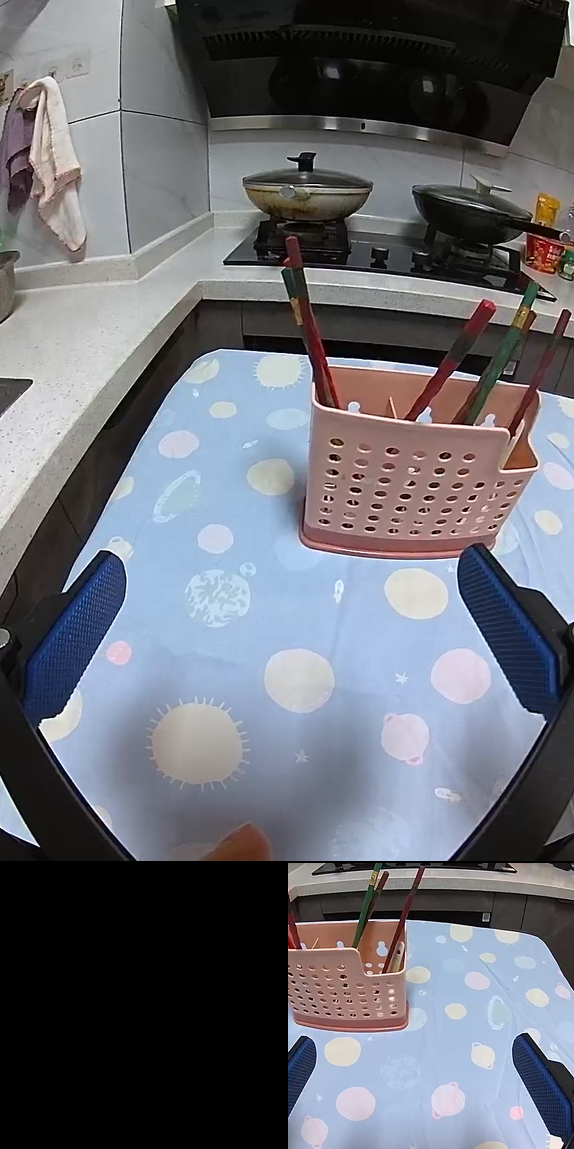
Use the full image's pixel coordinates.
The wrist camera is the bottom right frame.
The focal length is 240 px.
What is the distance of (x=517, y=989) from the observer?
418mm

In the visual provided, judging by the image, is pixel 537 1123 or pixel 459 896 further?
pixel 459 896

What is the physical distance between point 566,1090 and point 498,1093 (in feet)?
0.767

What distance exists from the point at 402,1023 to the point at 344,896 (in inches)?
22.33

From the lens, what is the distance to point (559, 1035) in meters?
0.350

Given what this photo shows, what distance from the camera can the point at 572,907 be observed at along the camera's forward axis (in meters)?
0.734

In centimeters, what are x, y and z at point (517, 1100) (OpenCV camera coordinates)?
(11.0, 12.3, 28.1)

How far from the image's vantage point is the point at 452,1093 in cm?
28.9

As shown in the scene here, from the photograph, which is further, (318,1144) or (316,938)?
(316,938)

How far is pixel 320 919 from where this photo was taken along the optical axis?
0.763 meters

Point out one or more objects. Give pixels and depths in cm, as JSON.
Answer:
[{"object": "others", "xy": [370, 903], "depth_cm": 26.4}, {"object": "holder", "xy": [339, 982], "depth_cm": 28.1}]

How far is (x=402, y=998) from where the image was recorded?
0.319 m

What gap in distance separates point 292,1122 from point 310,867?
0.985 m

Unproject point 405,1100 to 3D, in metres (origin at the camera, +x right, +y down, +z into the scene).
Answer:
(-0.029, 0.116, 0.280)

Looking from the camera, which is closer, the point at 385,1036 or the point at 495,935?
the point at 385,1036

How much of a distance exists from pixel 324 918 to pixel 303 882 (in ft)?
0.501

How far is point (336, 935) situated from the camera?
11.84 inches

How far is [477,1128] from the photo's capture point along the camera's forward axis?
0.844ft
